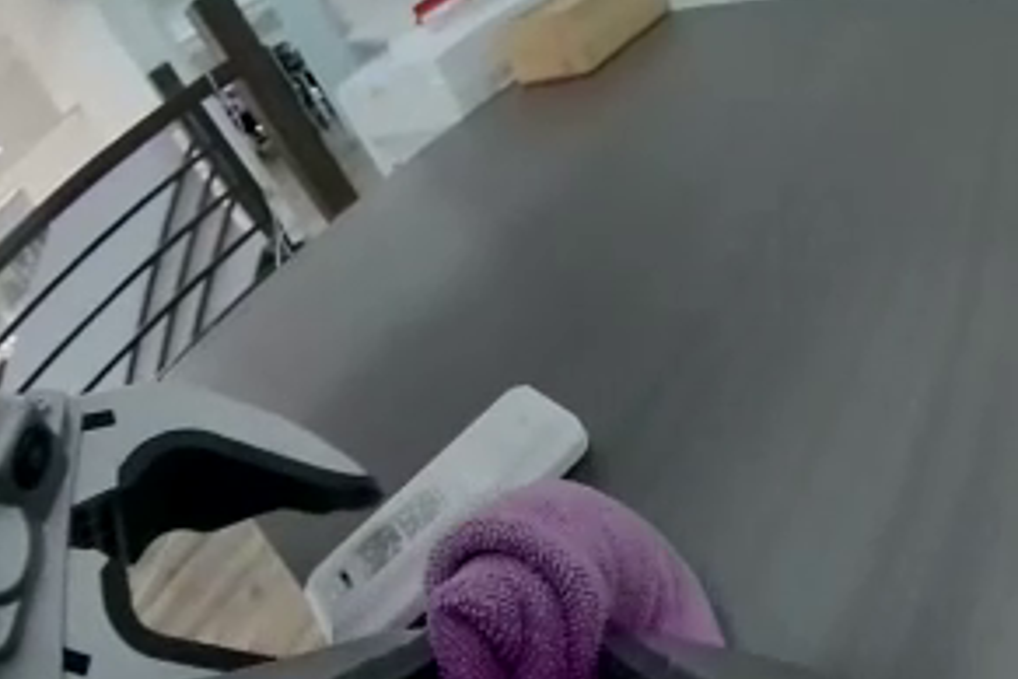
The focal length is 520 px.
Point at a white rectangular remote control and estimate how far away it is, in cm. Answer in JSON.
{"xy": [365, 589], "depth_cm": 18.7}
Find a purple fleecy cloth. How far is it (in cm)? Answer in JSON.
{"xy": [557, 565], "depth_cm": 9.7}
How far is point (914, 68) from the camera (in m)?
0.326
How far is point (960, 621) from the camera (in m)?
0.120
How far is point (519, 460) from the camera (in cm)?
20.6
